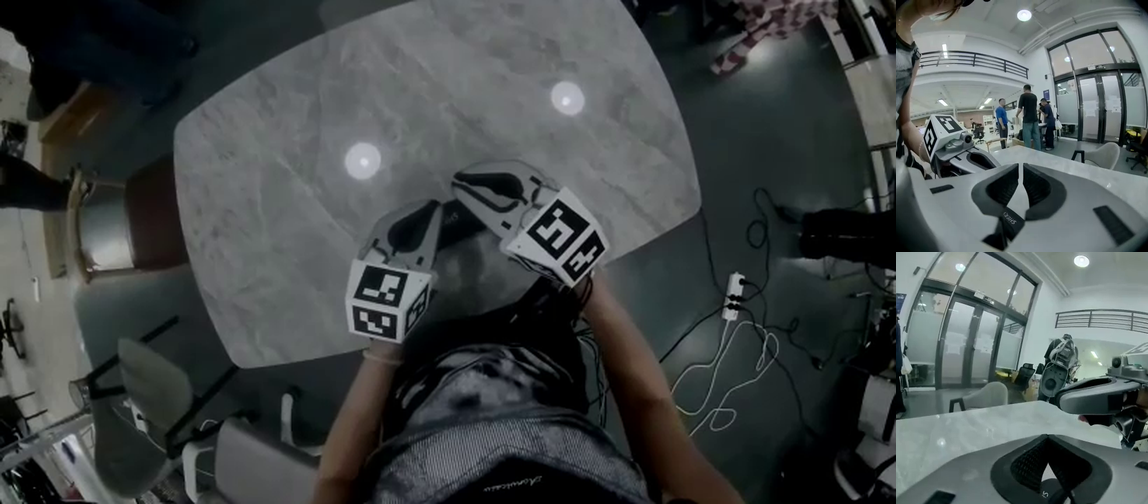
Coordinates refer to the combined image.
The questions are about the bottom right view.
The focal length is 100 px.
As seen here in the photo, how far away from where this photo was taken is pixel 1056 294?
3.569m

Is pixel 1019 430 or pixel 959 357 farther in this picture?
pixel 959 357

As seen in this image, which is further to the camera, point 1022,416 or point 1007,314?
point 1007,314

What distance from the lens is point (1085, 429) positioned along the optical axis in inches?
16.36

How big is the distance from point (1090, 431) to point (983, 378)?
312.1 cm

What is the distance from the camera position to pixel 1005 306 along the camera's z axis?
2.852 m

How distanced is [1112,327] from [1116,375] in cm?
370.8

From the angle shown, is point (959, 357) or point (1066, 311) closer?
point (959, 357)

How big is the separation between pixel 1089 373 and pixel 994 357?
4416 mm

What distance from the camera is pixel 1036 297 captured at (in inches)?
125.92

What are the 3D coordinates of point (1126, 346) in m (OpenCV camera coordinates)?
(3.038, -1.069, 1.932)

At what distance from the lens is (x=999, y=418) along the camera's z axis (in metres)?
0.461

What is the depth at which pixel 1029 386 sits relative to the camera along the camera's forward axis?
3.143 meters

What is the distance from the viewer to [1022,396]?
287.2 cm

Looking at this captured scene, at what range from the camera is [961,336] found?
248.0 centimetres

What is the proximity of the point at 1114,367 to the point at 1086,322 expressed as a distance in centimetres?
402.4

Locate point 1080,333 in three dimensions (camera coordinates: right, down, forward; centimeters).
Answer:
(200.8, -166.7, 301.4)
